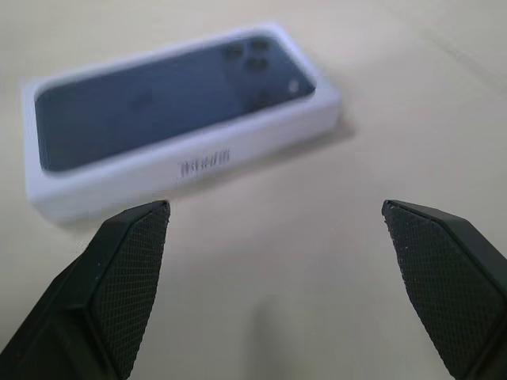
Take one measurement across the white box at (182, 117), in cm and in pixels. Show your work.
Real size ≈ 17.5 cm
Edge pixels: (25, 158), (326, 80)
Size in pixels = √((326 - 25)² + (158 - 80)²) = 311 px
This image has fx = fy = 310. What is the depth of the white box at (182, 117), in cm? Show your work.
Distance = focal length × real size / size in pixels = 310 × 17.5 / 311 = 17.4 cm
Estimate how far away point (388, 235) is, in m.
0.127
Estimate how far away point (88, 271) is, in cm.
6.1
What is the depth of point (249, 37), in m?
0.219
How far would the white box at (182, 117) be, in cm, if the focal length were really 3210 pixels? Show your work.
Distance = focal length × real size / size in pixels = 3210 × 17.5 / 311 = 180.6 cm
